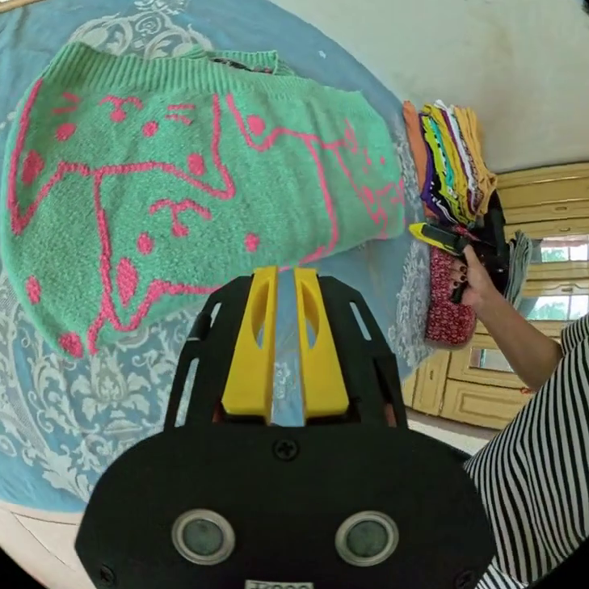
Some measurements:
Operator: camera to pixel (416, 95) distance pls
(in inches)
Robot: About 30.2 inches
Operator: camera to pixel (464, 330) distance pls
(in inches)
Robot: About 32.0 inches
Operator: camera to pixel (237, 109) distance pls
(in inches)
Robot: About 11.4 inches
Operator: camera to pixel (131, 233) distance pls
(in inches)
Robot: About 8.4 inches
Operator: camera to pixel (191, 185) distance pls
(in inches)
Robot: About 9.9 inches
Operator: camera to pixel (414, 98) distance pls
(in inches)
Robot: About 31.1 inches
